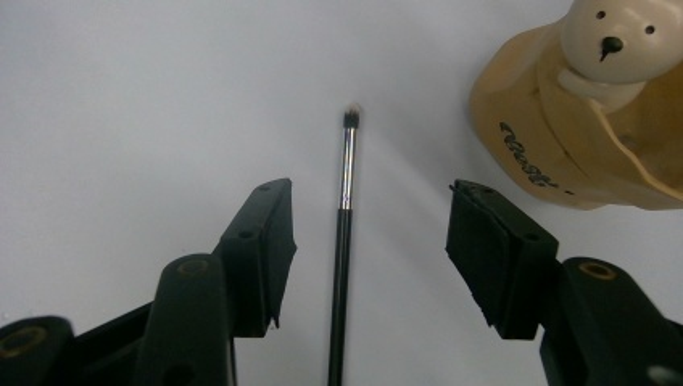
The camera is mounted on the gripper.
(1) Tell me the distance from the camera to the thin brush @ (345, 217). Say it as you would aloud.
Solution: eighteen centimetres
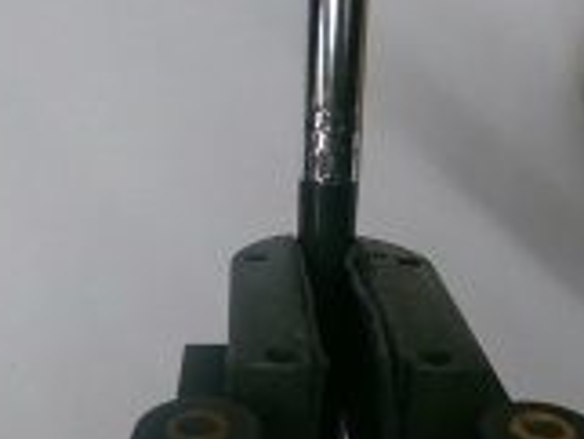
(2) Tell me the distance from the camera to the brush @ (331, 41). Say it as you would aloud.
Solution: eight centimetres
